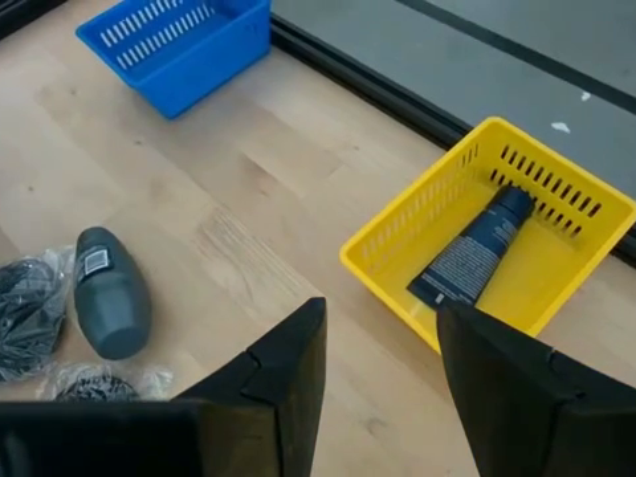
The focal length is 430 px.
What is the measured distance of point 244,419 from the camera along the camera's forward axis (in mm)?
46

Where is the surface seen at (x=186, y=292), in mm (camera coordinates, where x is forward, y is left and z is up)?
(327, 98, -40)

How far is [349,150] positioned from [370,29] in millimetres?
1573

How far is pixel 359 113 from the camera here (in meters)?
0.39

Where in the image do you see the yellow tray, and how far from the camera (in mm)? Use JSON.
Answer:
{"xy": [534, 276], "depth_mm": 289}

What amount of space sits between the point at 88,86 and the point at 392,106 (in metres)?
0.32

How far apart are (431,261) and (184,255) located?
7.44 inches

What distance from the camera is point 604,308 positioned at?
0.910 feet

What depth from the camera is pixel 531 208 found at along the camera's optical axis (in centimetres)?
29.5

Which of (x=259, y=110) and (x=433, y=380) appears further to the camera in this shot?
(x=259, y=110)

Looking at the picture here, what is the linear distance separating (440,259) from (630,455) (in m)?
0.26

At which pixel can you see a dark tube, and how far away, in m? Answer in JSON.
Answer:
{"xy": [471, 259], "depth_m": 0.288}

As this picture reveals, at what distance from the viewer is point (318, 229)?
337 mm

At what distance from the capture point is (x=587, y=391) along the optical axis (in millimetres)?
58

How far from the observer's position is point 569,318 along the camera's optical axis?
27.9 cm

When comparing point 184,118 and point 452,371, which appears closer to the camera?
point 452,371

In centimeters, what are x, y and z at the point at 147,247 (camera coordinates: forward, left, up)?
(35.0, 13.5, -0.7)

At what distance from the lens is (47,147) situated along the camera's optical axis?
0.42 meters

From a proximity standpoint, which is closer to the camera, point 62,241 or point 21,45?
point 62,241
